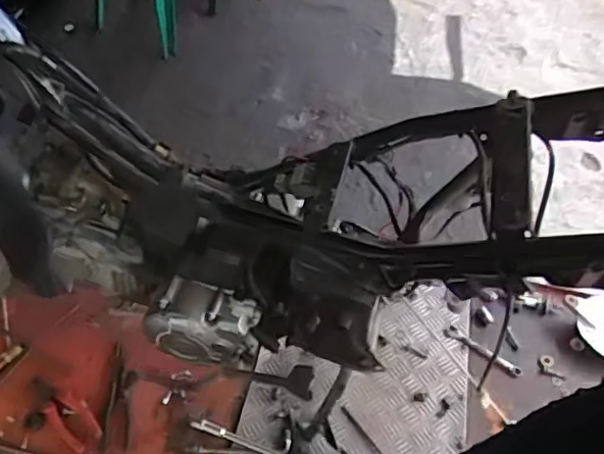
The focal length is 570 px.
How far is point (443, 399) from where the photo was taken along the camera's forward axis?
3.521 feet

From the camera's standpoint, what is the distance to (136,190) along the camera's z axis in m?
0.736

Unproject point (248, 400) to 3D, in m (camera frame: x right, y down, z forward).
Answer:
(-0.097, 0.314, 1.028)

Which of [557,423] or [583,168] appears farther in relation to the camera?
[583,168]

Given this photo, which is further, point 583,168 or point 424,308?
point 583,168

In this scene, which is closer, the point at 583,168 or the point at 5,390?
the point at 5,390

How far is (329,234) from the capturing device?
2.060ft

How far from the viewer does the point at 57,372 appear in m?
1.076

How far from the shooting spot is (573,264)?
20.66 inches

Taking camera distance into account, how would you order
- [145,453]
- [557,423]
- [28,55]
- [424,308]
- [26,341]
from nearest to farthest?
[557,423] → [28,55] → [145,453] → [26,341] → [424,308]

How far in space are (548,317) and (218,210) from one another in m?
0.820

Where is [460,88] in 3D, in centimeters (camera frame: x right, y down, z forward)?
(69.5, -60.9, 253.3)

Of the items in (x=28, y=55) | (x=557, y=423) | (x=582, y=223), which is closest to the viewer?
(x=557, y=423)

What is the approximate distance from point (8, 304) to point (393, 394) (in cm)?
75.8

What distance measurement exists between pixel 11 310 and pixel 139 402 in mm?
313

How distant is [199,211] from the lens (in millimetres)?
751

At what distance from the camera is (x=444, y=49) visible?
266.9 cm

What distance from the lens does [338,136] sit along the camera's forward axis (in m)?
2.144

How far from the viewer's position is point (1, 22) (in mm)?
624

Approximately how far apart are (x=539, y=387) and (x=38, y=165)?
95.6cm

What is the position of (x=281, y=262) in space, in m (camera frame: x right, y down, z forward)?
(-0.030, 0.050, 0.800)

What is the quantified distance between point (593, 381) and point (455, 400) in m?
0.279

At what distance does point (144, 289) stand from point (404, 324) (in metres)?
0.563
